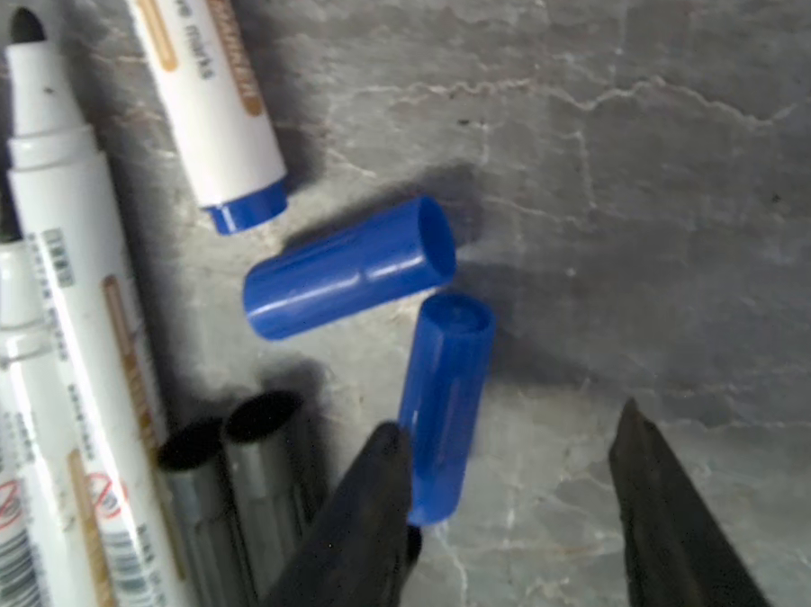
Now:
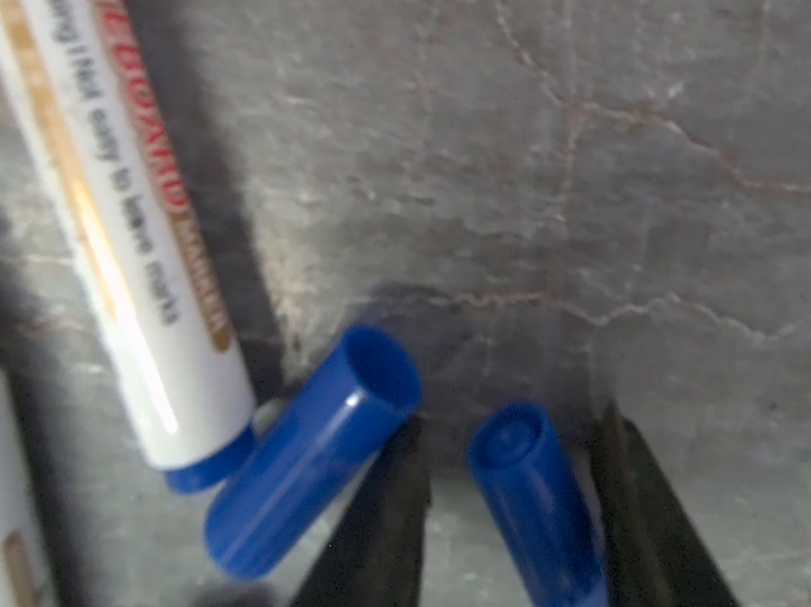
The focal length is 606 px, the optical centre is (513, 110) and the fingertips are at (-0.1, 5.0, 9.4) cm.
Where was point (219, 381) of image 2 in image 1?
[251, 137]
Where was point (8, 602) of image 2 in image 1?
[107, 329]
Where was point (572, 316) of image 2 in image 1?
[559, 101]
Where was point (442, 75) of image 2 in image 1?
out of view
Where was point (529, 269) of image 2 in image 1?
[516, 55]
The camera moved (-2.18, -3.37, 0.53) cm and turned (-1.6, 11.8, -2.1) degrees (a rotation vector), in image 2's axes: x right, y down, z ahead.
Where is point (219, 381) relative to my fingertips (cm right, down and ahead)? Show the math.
In image 1: (251, 137)
Lens distortion: small
Corrected for the turn = (251, 137) rotated by (1.6, -11.8, 2.1) degrees = (85, 109)
Parallax in y = 109 − 381 = -272 px
Pixels from centre = 109 − 110 = -1 px
Depth = (focal length × move down − pixels from centre × move ahead) ÷ parallax = (606 × (-3.37) − (-1) × 0.53) ÷ (-272) = (-2042.22 − (-0.53)) ÷ (-272) = -2041.69 ÷ (-272) = 7.5 cm
Right of the camera ≈ -3.7 cm
Down from the camera ≈ 3.2 cm
Offset = (right, down, depth) − fingertips = (-3.7, 3.2, 7.5) − (-0.1, 5.0, 9.4) = (-3.6, -1.8, -1.9) cm
Would closing now pinch that exact spot? no
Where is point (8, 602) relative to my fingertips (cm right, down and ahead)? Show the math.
In image 1: (107, 329)
Lens distortion: small
Corrected for the turn = (107, 329) rotated by (1.6, -11.8, 2.1) degrees = (-110, 329)
Parallax in y = 329 − 602 = -273 px
Pixels from centre = 329 − 110 = 219 px
Depth = (focal length × move down − pixels from centre × move ahead) ÷ parallax = (606 × (-3.37) − 219 × 0.53) ÷ (-273) = (-2042.22 − 116.07) ÷ (-273) = -2158.29 ÷ (-273) = 7.9 cm
Right of the camera ≈ -6.6 cm
Down from the camera ≈ 6.0 cm
Offset = (right, down, depth) − fingertips = (-6.6, 6.0, 7.9) − (-0.1, 5.0, 9.4) = (-6.5, 1.0, -1.5) cm
Would closing now pinch that exact spot? no
